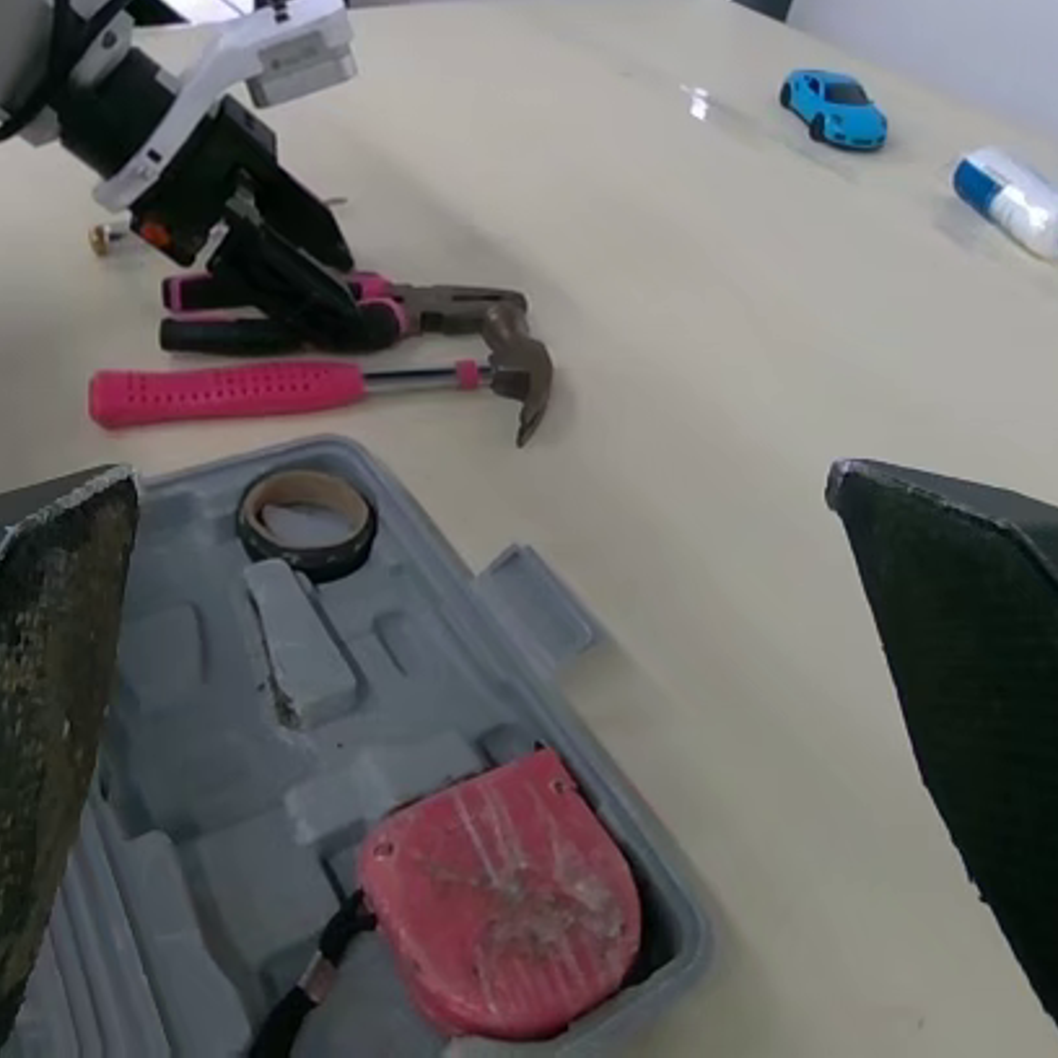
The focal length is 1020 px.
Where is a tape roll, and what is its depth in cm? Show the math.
Pixel: (294, 488)
Edges: (242, 497), (373, 546)
Size in pixels = sqrt((373 - 242)**2 + (546 - 497)**2) = 140 px
Actual size ~ 4.5 cm
Distance = focal length * actual size / size in pixels = 1020 * 4.5 / 140 = 32.8 cm
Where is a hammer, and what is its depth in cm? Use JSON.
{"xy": [125, 398], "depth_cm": 37.0}
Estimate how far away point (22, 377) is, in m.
0.397
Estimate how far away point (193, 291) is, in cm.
42.5
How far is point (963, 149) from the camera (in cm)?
68.9
